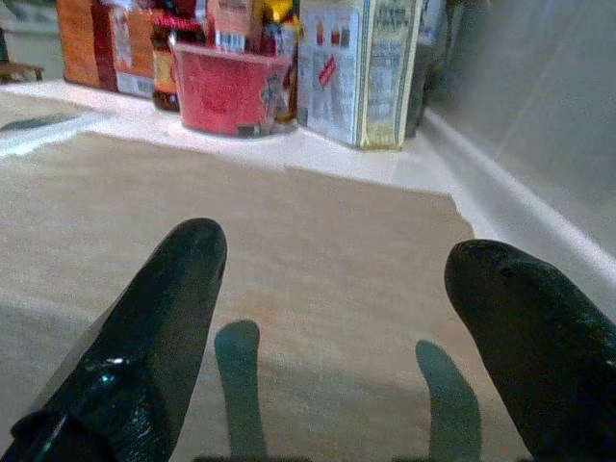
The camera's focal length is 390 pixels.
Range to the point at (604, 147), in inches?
7.3 inches
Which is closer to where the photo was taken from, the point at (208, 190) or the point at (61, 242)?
The point at (61, 242)
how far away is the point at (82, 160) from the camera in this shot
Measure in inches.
11.1 inches
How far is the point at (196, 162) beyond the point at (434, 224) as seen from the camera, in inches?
2.1 inches
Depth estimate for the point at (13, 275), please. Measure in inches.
6.0 inches
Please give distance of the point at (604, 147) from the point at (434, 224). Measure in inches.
3.9 inches
